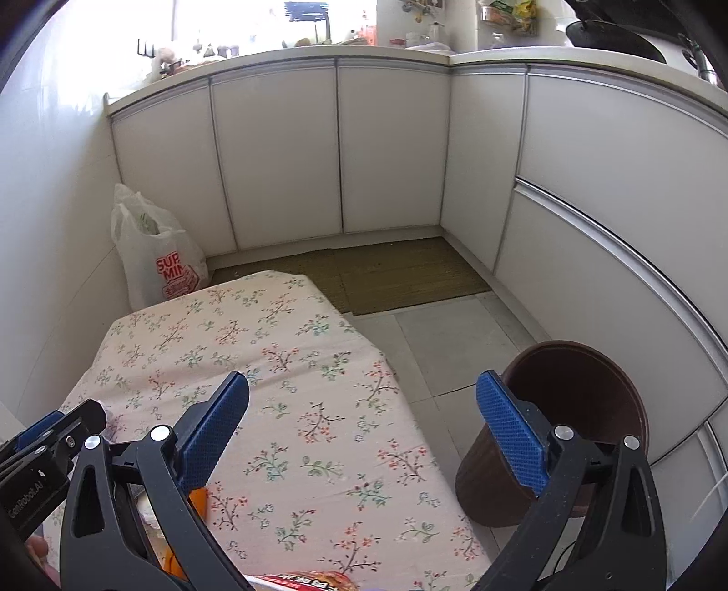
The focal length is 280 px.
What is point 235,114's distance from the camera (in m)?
0.671

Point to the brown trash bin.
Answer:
(578, 409)

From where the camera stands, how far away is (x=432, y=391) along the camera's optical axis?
615mm

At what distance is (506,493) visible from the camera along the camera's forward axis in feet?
0.787

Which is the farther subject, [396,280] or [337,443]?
[396,280]

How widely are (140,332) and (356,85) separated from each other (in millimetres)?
897

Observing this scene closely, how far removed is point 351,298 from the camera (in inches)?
34.67

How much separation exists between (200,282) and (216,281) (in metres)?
0.094

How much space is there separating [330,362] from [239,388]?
0.275 metres

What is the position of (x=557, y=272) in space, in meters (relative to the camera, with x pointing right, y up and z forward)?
(0.458, 0.057, 0.552)

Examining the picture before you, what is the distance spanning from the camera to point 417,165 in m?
0.934

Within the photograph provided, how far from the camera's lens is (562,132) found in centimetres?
42.1

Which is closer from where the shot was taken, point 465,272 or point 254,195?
point 254,195

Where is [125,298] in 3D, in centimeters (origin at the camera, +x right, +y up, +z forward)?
(-79.1, -0.4, 68.0)

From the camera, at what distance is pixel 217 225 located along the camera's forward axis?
2.888ft

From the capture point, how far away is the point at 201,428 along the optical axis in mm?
70

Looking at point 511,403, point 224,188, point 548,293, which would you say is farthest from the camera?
point 224,188

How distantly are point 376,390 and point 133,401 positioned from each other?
36.5 cm

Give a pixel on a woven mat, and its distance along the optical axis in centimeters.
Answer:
(401, 272), 98.9 centimeters
